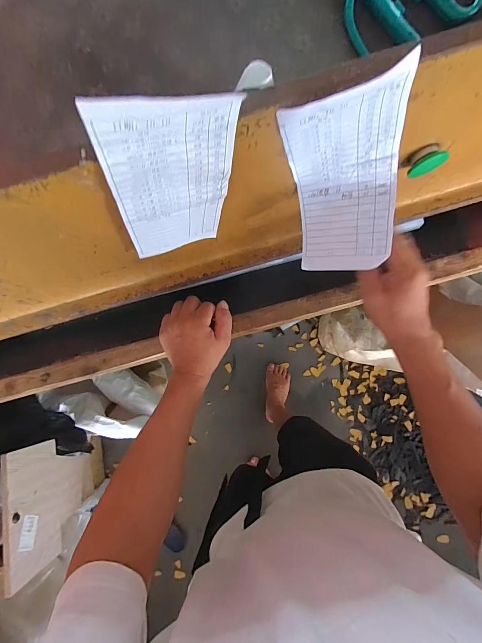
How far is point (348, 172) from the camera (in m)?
0.26
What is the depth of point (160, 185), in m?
0.27
